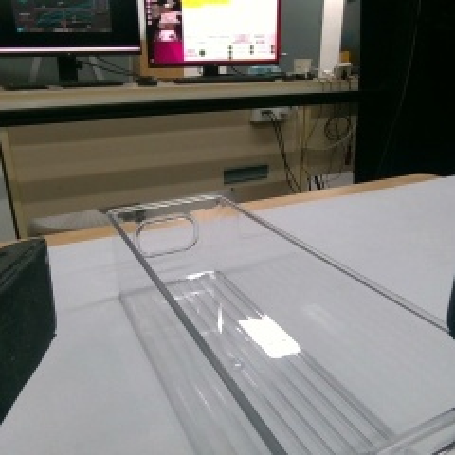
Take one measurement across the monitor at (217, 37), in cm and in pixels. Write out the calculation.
Physical size ≈ 59.6 cm
Edges: (146, 37), (279, 37)
Apparent size = 279 - 146 = 133 px
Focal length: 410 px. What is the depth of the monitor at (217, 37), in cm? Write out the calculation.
Depth = focal length · physical size / apparent size = 410 · 59.6 / 133 = 183.7 cm
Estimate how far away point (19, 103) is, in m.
1.29
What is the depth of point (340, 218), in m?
0.51
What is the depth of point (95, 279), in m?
0.38
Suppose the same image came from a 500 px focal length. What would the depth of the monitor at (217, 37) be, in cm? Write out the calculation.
Depth = focal length · physical size / apparent size = 500 · 59.6 / 133 = 224.1 cm
